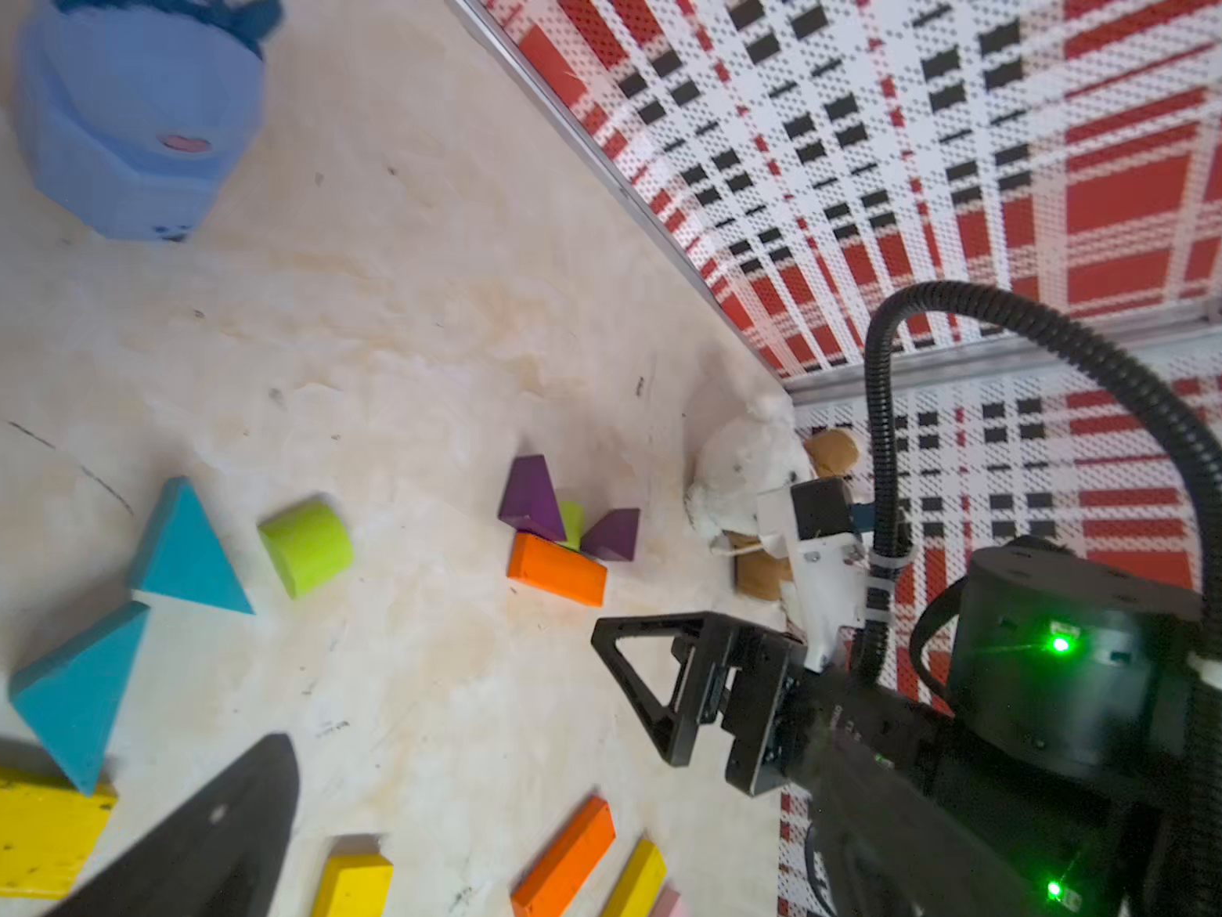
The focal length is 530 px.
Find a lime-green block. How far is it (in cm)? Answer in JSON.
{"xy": [306, 539], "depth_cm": 24.3}
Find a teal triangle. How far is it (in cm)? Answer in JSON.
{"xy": [66, 690], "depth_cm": 17.1}
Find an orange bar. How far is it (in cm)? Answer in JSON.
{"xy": [546, 565], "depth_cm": 35.9}
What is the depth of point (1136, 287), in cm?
54.2
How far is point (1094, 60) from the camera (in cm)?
37.0
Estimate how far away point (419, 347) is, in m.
0.314
